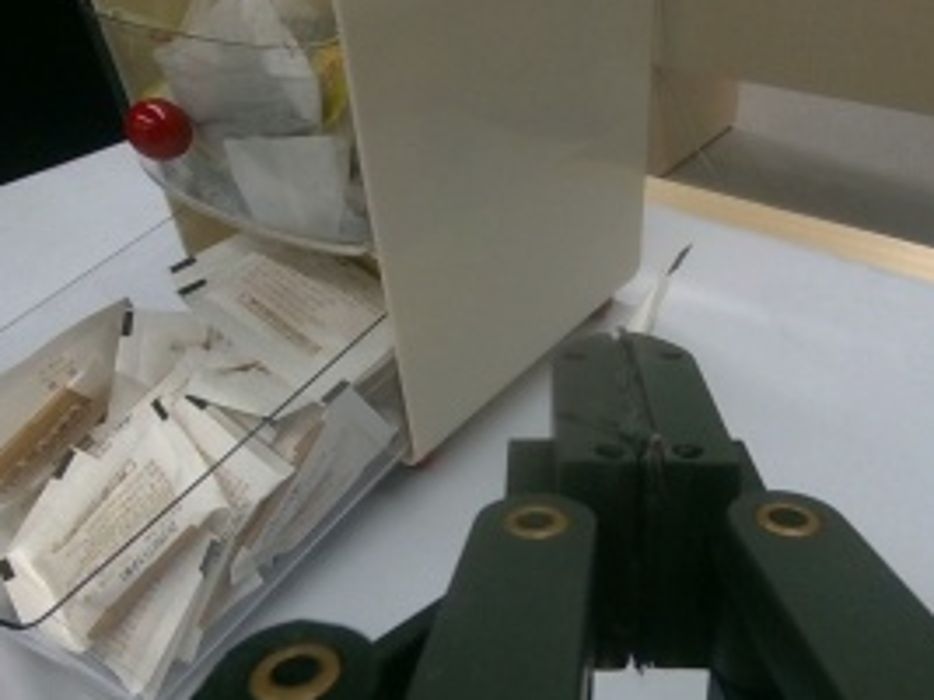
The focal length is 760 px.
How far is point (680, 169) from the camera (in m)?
1.993
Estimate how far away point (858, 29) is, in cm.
140.4
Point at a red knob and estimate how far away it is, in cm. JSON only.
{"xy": [155, 124], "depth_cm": 21.1}
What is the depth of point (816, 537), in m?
0.068
